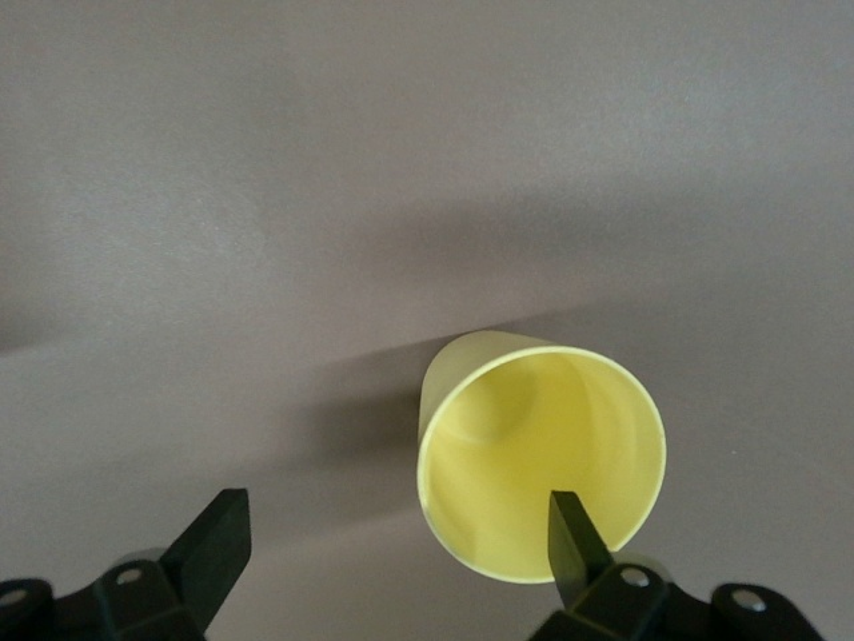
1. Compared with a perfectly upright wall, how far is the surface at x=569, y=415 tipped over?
10°
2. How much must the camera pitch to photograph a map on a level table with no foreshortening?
11°
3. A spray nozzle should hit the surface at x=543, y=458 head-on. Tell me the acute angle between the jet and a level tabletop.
12°
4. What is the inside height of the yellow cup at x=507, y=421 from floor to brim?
8 centimeters
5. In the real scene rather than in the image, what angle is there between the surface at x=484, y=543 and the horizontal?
82°
